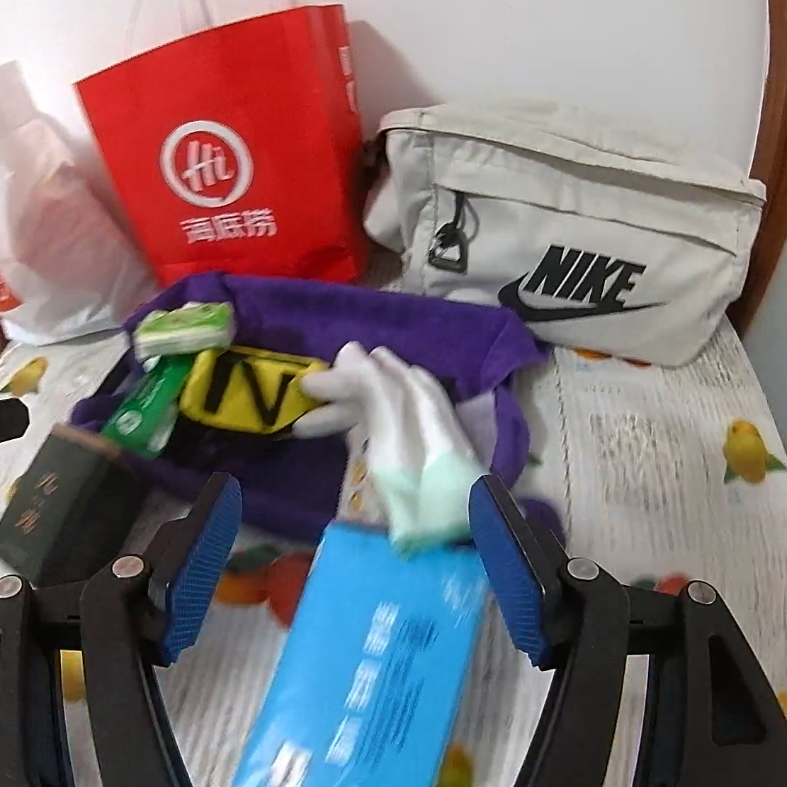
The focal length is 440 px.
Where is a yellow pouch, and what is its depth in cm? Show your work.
Location: (246, 390)
Edge pixels: (186, 381), (317, 400)
Span in the image = √((317 − 186)² + (400 − 381)²) = 132 px
True span ≈ 9.7 cm
Depth = focal length × true span / span in the image = 440 × 9.7 / 132 = 32.3 cm
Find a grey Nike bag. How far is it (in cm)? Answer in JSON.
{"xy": [612, 234], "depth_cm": 27.0}
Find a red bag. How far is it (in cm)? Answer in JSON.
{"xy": [230, 132], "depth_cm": 30.5}
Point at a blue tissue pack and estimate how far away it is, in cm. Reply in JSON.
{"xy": [355, 717], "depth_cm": 14.3}
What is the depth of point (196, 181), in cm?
34.3
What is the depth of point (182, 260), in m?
0.419
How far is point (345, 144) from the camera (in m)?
0.339
